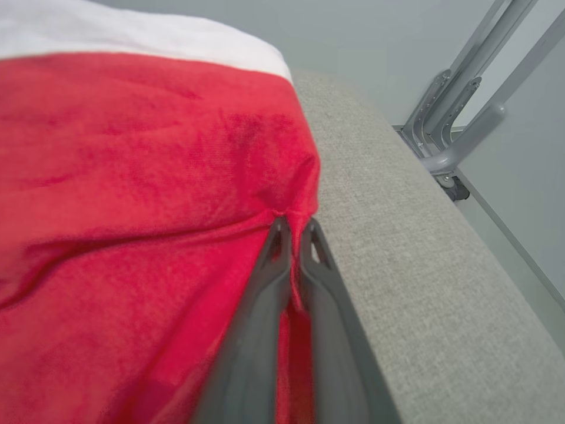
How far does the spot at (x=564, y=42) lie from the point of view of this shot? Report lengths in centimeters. 37.7 centimeters
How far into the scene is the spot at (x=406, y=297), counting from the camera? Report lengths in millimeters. 134 millimeters
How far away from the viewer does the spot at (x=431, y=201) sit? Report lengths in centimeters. 18.2 centimeters
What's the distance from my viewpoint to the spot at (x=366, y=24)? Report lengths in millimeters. 478 millimeters
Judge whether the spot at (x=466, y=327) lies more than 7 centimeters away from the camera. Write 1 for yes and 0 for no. 1
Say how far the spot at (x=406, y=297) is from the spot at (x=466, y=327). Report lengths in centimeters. 3.3 centimeters
